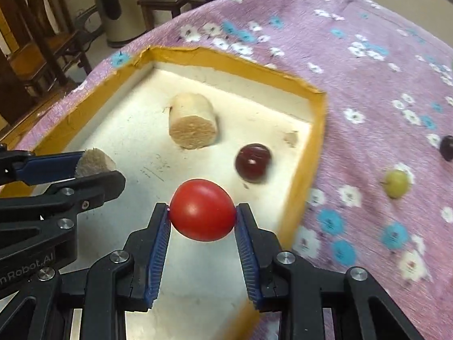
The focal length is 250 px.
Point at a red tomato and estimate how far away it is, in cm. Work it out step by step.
Position in the image: (202, 210)
Edge pixels: (170, 202), (235, 218)
Apparent size = sqrt((235 - 170)^2 + (218 - 202)^2) = 67 px
True size: about 3.1 cm
Distance = focal length * true size / apparent size = 250 * 3.1 / 67 = 11.6 cm
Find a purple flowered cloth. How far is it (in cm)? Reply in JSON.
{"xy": [397, 97], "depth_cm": 22.9}
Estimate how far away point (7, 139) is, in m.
0.628
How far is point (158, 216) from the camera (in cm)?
10.6
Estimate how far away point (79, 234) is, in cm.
16.8
